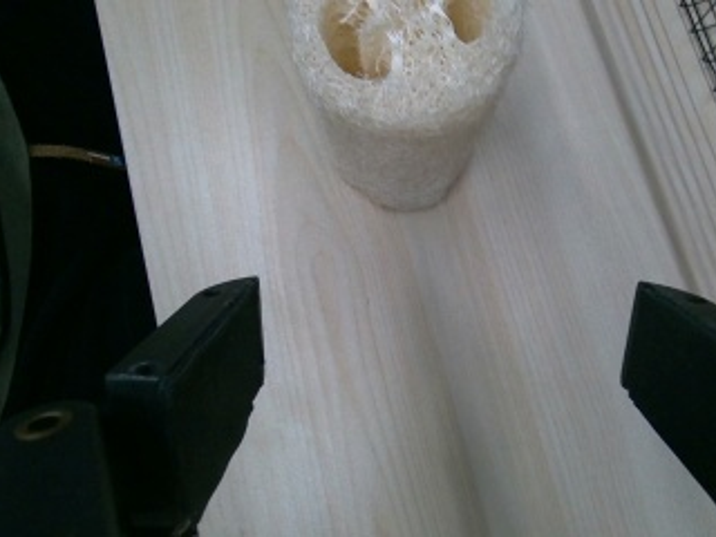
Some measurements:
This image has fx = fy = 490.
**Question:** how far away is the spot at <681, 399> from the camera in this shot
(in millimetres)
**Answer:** 77 millimetres

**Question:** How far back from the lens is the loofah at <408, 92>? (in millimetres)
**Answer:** 123 millimetres

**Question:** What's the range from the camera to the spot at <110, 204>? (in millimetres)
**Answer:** 332 millimetres

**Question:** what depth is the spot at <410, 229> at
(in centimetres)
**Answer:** 19.6 centimetres

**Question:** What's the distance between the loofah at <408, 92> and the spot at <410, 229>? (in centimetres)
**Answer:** 7.8 centimetres

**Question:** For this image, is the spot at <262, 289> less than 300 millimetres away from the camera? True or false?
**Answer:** true

